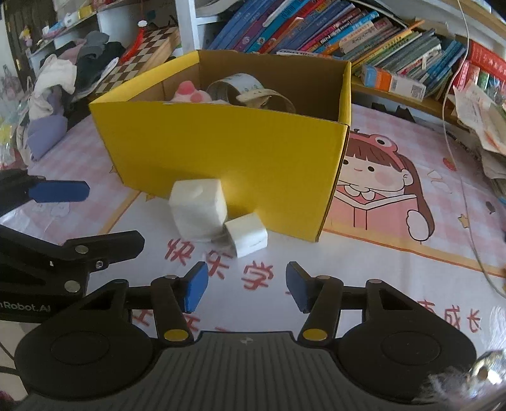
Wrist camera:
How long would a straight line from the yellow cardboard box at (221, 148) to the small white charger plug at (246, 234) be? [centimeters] 6.9 centimeters
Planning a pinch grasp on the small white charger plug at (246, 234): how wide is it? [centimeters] 2.9 centimeters
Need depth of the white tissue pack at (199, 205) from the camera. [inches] 7.0 inches
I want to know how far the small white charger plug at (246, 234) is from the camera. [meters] 0.186 meters
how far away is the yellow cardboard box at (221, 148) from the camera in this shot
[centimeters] 16.5 centimeters
